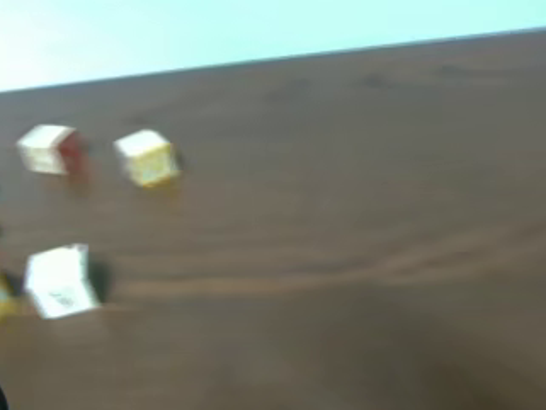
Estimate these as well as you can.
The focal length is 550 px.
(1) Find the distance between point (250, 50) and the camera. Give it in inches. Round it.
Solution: 23 inches.
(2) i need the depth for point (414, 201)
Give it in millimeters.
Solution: 381 millimeters.
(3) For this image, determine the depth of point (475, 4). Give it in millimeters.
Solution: 572 millimeters.
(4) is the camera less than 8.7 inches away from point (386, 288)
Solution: No.
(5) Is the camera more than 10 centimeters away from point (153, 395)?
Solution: Yes.
